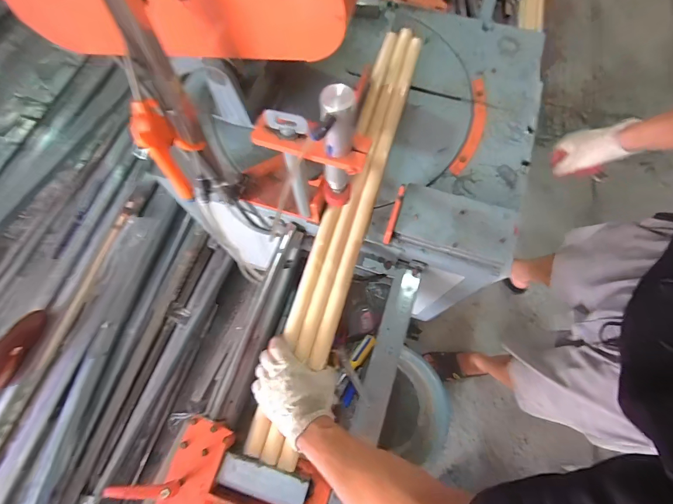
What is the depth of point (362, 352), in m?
0.641
